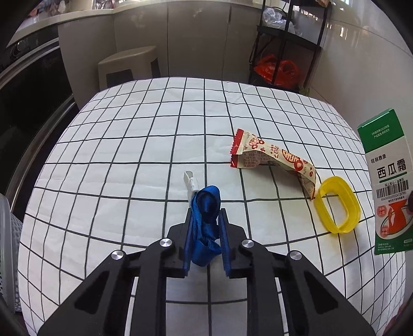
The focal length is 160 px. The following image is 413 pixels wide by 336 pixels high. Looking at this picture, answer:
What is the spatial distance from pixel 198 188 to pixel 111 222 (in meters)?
0.092

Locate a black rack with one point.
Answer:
(292,37)

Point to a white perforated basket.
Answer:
(8, 246)

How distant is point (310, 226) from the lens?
5.27 inches

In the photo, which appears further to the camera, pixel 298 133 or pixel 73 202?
pixel 298 133

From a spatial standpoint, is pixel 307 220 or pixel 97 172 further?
pixel 97 172

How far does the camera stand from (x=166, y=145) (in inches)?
7.40

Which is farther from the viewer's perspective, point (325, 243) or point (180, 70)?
point (180, 70)

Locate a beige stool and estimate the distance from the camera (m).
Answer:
[129,67], 0.528 m

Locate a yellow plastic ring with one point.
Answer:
(338, 204)

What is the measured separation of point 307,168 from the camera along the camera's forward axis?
13.5 cm

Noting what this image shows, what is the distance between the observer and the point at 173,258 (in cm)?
7.0

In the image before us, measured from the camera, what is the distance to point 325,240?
123mm

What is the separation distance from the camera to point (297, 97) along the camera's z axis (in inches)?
12.05

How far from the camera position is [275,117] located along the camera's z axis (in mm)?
245

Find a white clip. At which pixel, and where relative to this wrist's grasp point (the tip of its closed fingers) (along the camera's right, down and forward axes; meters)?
(190,182), offset (-0.015, -0.026, 0.015)

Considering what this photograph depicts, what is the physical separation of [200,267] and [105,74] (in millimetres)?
834

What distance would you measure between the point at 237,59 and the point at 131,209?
39.44 inches

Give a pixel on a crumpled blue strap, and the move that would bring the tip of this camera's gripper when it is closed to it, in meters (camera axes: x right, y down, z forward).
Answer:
[206, 207], offset (0.000, -0.010, -0.021)

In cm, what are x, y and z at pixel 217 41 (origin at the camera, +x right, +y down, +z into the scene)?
(6.1, -76.4, 68.3)

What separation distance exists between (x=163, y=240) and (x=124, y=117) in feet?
0.735

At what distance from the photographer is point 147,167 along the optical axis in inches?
6.56

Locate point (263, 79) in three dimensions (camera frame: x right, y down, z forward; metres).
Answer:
(0.273, -0.451, 0.636)
